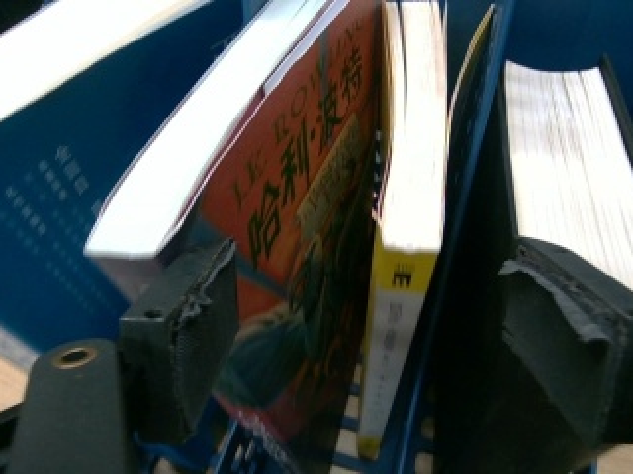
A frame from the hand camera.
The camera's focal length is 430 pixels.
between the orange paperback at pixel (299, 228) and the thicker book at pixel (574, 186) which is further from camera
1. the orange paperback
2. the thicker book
1
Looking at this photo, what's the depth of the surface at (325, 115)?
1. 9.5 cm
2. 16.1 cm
2
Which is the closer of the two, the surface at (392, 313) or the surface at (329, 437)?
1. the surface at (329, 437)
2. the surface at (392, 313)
2
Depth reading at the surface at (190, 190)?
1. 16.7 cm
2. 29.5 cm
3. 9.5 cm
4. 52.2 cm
3
